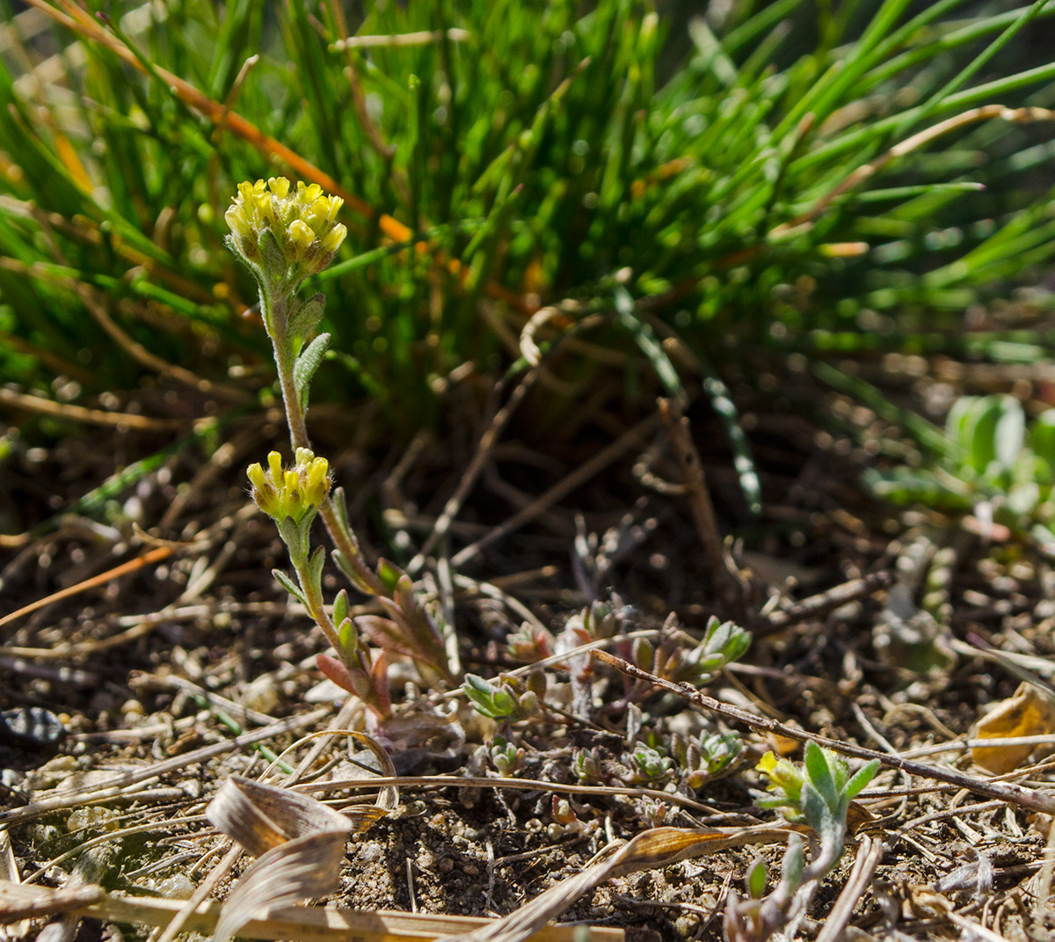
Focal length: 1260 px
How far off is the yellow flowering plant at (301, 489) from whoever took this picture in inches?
4.8 inches
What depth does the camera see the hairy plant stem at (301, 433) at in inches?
5.1 inches
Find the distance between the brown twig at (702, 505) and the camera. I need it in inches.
6.4 inches
